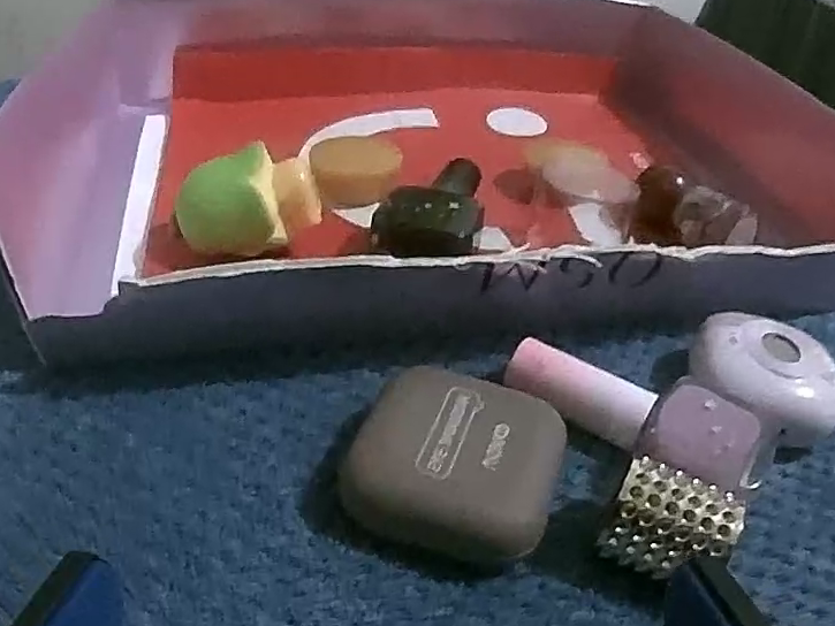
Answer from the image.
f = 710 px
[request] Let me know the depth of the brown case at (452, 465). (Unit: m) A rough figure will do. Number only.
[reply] 0.16
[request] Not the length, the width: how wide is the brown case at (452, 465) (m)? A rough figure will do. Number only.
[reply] 0.05
